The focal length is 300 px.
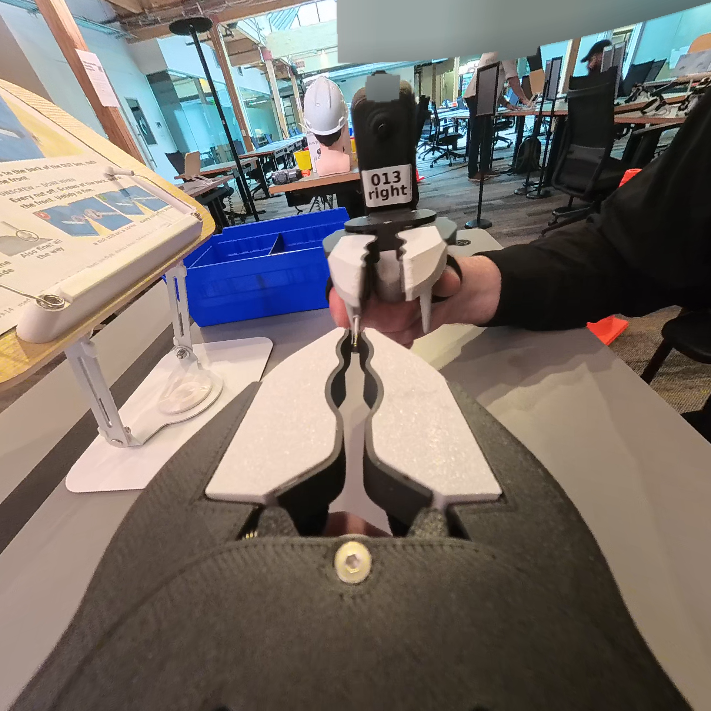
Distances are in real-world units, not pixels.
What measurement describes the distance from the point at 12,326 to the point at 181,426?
0.589 feet

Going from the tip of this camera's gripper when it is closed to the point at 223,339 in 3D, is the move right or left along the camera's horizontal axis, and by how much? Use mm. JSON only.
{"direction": "left", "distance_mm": 203}

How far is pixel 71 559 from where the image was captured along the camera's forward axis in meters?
0.234

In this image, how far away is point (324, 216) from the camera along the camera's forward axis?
57.8cm

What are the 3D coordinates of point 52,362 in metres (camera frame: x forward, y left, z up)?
(2.042, 2.072, -0.049)

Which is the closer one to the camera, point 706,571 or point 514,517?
point 514,517

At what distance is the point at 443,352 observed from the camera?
358 mm

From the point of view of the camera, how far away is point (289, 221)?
1.909 ft

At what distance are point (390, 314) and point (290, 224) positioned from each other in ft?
1.461

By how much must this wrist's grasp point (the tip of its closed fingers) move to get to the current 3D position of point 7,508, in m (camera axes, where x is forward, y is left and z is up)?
(0.136, 0.325, -0.153)

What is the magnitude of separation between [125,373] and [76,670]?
1.579ft

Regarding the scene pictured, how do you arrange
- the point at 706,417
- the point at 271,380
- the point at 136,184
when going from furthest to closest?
the point at 136,184 > the point at 706,417 > the point at 271,380

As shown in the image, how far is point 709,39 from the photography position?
2.060 m

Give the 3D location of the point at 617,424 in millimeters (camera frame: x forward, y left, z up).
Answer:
(252, -222, -59)

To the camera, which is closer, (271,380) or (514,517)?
(514,517)

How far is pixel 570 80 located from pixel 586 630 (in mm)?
3002

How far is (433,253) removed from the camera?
6.39 inches

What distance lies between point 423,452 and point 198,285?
0.464 meters

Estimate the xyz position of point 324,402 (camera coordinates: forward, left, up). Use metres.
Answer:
(0.086, 0.009, -0.014)

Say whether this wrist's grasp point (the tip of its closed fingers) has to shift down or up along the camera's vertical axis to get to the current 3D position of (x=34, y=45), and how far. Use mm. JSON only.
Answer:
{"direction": "up", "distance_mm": 4099}

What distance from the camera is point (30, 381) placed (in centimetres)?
186.9

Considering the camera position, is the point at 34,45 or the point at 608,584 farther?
the point at 34,45

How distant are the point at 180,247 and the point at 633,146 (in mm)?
3248

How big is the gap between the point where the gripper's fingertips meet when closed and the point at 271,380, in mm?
58

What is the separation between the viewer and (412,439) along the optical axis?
75mm

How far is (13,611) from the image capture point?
0.694 feet

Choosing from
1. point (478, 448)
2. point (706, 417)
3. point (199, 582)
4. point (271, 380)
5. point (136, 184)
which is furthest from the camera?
point (136, 184)
